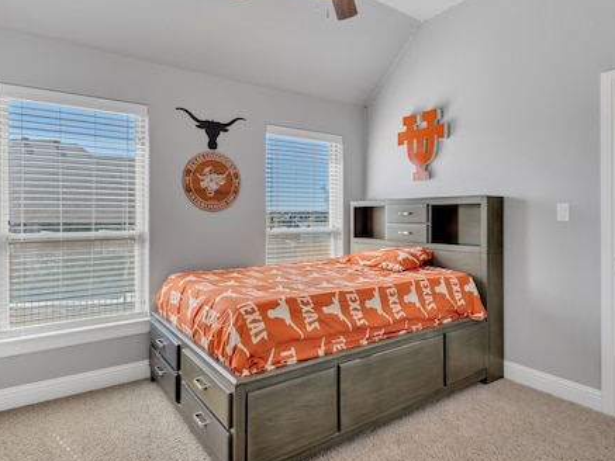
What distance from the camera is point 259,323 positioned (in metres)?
1.91

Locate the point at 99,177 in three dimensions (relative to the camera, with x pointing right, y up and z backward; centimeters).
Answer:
(-150, 38, -288)

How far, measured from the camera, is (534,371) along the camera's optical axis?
289cm

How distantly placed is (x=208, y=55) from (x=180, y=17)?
375 millimetres

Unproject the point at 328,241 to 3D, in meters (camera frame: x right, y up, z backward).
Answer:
(0.22, -0.10, -4.18)

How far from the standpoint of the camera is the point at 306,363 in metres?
2.01

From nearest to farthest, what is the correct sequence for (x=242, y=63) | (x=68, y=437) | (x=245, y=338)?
1. (x=245, y=338)
2. (x=68, y=437)
3. (x=242, y=63)

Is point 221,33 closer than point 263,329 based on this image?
No

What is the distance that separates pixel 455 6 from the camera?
3286 millimetres

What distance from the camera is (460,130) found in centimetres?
330

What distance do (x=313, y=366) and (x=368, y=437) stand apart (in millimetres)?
601

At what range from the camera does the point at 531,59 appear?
2827 mm

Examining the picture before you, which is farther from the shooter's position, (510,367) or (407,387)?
(510,367)

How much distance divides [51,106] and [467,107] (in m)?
3.10

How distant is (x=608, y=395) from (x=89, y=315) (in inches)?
136

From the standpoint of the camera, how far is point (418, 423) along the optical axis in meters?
2.40

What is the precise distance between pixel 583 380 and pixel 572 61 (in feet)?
6.88

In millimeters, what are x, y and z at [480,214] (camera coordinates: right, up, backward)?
(1333, 129, -3079)

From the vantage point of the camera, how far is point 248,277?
112 inches

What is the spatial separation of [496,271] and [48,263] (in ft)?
10.4

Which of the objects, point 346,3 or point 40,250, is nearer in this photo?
point 346,3

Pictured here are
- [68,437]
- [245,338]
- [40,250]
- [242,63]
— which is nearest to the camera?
[245,338]

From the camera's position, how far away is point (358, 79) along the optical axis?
389 cm
